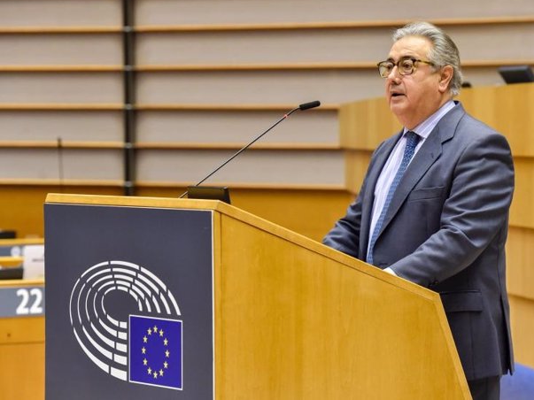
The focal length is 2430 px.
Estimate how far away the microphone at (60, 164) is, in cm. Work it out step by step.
Opposite edges: (59, 136), (61, 193)
Real size parallel to the image plane ≈ 35.5 cm
Size in the image = √((61 − 59)² + (193 − 136)²) = 57 px
Depth = focal length × real size / size in the image = 2430 × 35.5 / 57 = 1513.4 cm
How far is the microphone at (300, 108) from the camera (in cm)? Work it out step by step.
Opposite edges: (179, 195), (320, 100)
Real size parallel to the image plane ≈ 41.4 cm
Size in the image = √((320 − 179)² + (195 − 100)²) = 170 px
Depth = focal length × real size / size in the image = 2430 × 41.4 / 170 = 591.8 cm
